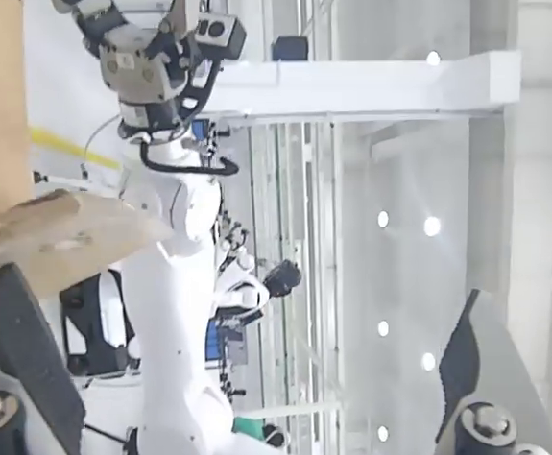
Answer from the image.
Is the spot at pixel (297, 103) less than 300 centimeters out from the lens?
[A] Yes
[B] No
[B] No
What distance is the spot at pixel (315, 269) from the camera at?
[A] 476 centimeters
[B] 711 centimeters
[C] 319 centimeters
[B] 711 centimeters
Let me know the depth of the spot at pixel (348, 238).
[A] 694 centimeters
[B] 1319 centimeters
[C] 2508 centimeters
[A] 694 centimeters
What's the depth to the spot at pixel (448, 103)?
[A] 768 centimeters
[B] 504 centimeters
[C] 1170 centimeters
[B] 504 centimeters
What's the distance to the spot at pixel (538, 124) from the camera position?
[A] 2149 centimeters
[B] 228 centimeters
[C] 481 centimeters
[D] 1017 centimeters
[C] 481 centimeters
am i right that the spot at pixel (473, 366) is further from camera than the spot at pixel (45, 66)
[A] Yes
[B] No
[B] No
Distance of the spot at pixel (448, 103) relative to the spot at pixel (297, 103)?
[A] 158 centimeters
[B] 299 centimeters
[A] 158 centimeters
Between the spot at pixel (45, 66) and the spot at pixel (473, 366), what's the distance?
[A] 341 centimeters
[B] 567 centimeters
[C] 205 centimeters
[A] 341 centimeters
